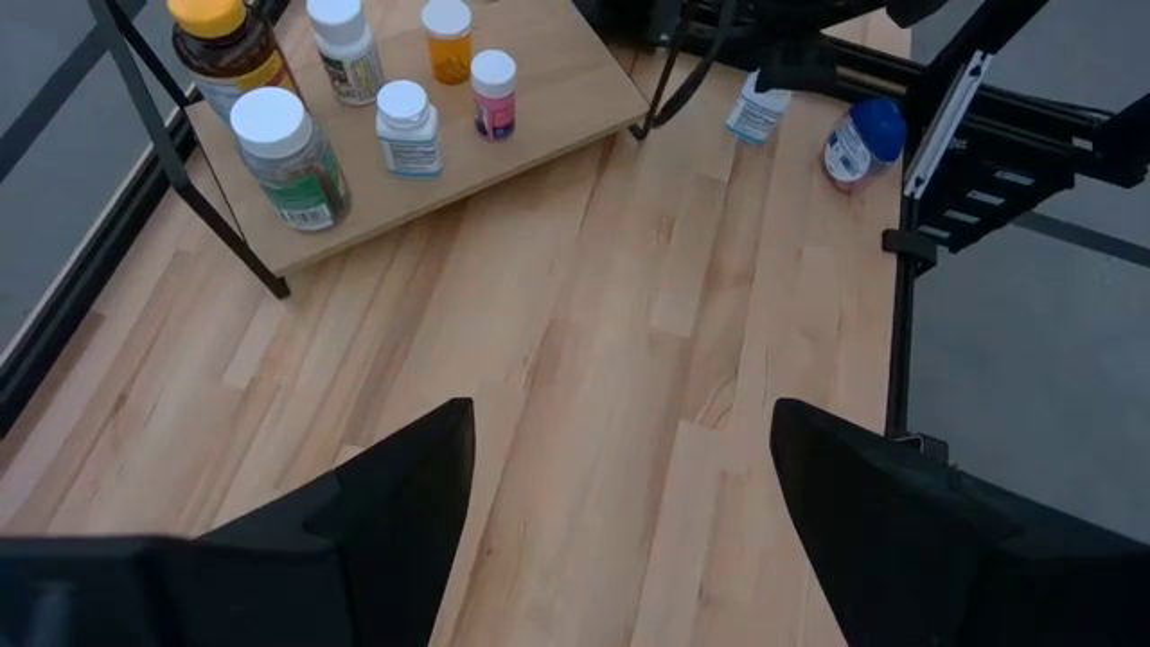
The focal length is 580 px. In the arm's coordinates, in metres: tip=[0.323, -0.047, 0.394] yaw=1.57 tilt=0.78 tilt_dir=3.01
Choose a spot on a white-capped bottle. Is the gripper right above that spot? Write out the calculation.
White-capped bottle: at (405, 110)
Where the gripper would land: (528, 553)
Error right in the picture ≈ -0.117 m
Error up in the picture ≈ 0.320 m
Picture right, in the arm's axes = (cos(yaw), sin(yaw)) = (cos(1.57), sin(1.57)) = (0.001, 1.000)
Picture up, in the arm's axes = (-sin(yaw), cos(yaw)) = (-1.000, 0.001)
Move = error right × picture right + error up × picture up = -0.117 × (0.001, 1.000) + 0.320 × (-1.000, 0.001) = (-0.320, -0.117) m
Target = tip + move = (0.323, -0.047) + (-0.320, -0.117) = (0.003, -0.164) m
Distance to move = √((-0.320)² + (-0.117)²) = 0.341 m
Lined up (within 0.02 m)? 0.341 ≥ 0.02, so no
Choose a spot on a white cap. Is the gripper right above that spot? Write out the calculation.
White cap: at (270, 115)
Where the gripper would land: (528, 553)
Error right in the picture ≈ -0.201 m
Error up in the picture ≈ 0.276 m
Picture right, in the arm's axes = (cos(yaw), sin(yaw)) = (cos(1.57), sin(1.57)) = (0.001, 1.000)
Picture up, in the arm's axes = (-sin(yaw), cos(yaw)) = (-1.000, 0.001)
Move = error right × picture right + error up × picture up = -0.201 × (0.001, 1.000) + 0.276 × (-1.000, 0.001) = (-0.276, -0.201) m
Target = tip + move = (0.323, -0.047) + (-0.276, -0.201) = (0.047, -0.248) m
Distance to move = √((-0.276)² + (-0.201)²) = 0.341 m
Lined up (within 0.02 m)? 0.341 ≥ 0.02, so no
